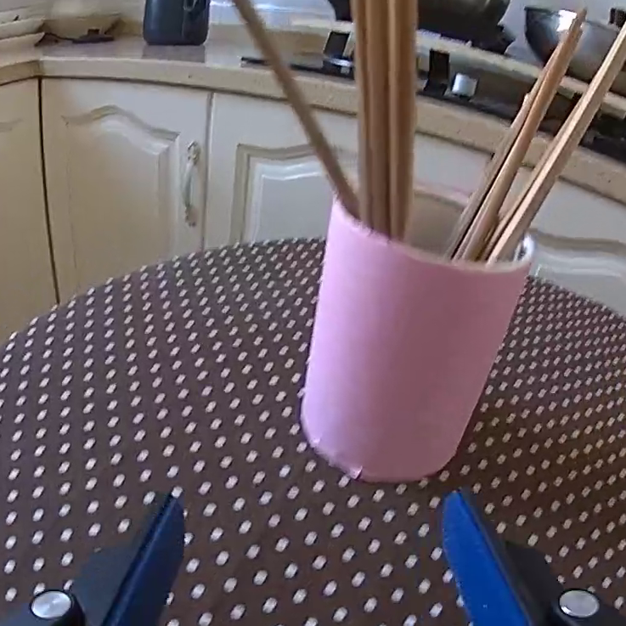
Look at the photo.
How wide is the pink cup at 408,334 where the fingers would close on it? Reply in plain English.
The real width of the pink cup at 408,334 is roughly 2.9 inches.
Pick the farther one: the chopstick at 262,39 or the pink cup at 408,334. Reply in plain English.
Between the pink cup at 408,334 and the chopstick at 262,39, the one that lies farther from the camera is the pink cup.
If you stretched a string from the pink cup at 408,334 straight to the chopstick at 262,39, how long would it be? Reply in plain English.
The actual distance between the pink cup at 408,334 and the chopstick at 262,39 is close to 4.4 inches.
